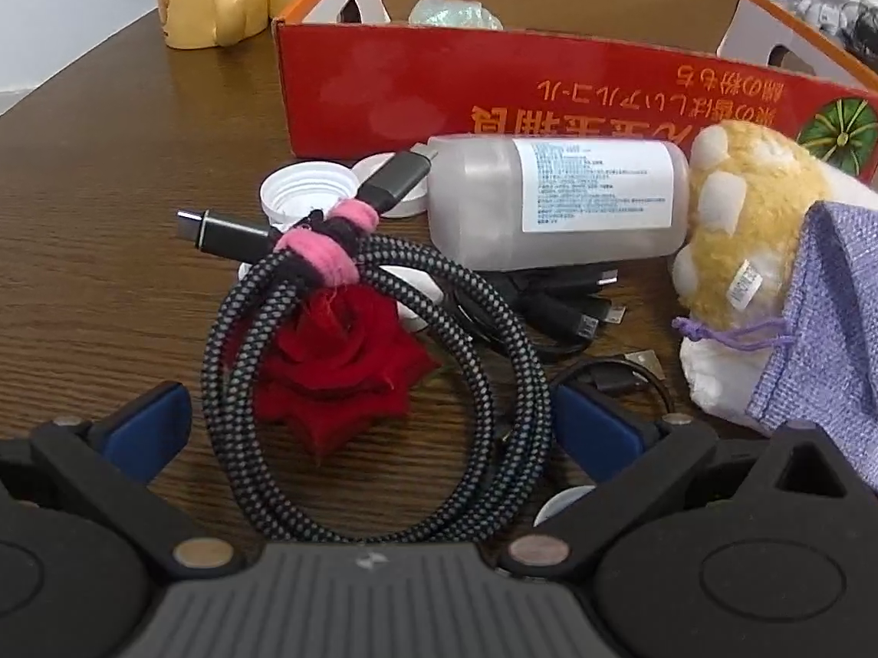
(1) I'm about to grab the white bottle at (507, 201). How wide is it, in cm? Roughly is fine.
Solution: 4 centimeters
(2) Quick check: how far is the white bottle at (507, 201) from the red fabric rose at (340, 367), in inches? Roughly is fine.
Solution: 3 inches
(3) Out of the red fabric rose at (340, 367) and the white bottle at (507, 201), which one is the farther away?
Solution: the white bottle
